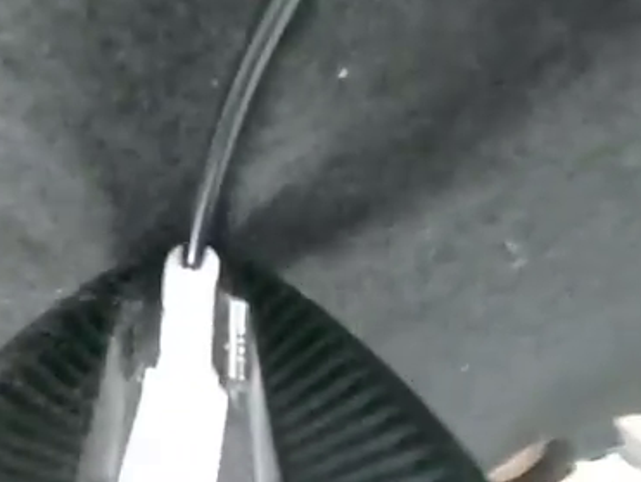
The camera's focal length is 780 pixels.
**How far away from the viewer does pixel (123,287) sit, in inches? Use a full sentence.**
The z-distance from the camera to pixel (123,287) is 4.5in.

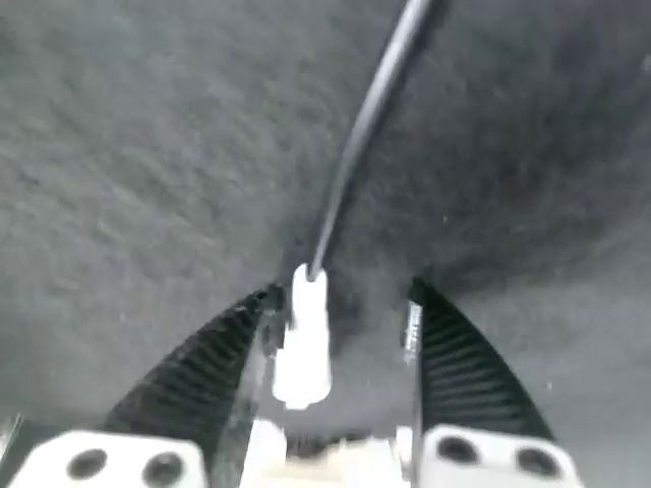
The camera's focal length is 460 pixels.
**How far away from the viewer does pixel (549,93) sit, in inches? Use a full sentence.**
The z-distance from the camera to pixel (549,93) is 3.1in.

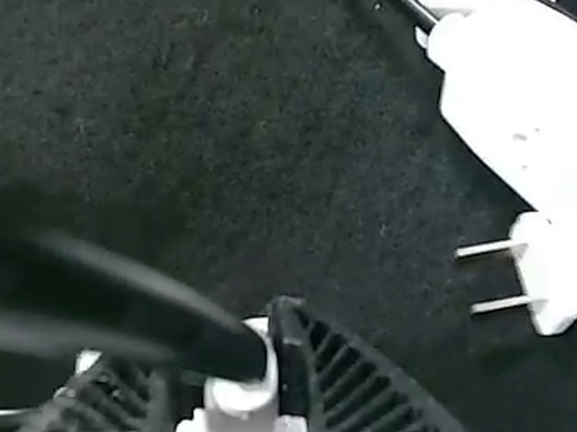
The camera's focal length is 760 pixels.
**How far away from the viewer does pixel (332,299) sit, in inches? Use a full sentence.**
The z-distance from the camera to pixel (332,299) is 6.6in.

